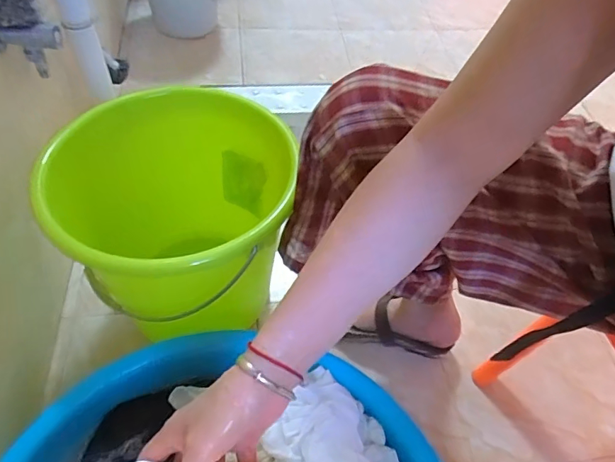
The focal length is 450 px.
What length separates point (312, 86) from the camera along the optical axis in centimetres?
116.5

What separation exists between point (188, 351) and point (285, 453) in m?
0.17

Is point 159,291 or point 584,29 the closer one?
point 584,29

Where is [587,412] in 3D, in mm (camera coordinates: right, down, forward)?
(440, 285, 708)

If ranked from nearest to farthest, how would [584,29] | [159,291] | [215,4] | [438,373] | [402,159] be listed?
[584,29], [402,159], [159,291], [438,373], [215,4]

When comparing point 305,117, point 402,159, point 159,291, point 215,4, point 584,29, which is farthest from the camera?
point 215,4

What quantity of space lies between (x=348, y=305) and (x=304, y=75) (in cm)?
102.3

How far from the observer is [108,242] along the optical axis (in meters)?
0.78

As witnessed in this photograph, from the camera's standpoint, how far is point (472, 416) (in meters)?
0.69

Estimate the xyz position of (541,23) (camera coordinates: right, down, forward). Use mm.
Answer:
(131, -116, 252)

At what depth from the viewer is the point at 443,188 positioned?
333 mm

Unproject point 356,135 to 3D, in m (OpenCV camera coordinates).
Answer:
(0.046, -0.090, 0.424)

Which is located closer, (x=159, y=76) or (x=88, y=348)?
(x=88, y=348)

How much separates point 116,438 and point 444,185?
0.47 m

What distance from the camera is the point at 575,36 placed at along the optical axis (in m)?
0.24

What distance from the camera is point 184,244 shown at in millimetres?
852

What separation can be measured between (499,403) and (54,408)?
62.4cm

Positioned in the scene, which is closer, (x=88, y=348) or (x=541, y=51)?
(x=541, y=51)

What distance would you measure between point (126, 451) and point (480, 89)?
529 millimetres

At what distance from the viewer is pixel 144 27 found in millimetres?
1206

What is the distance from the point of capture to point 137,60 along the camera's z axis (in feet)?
3.79

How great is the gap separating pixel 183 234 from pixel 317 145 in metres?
0.46

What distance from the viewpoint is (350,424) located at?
1.633 ft
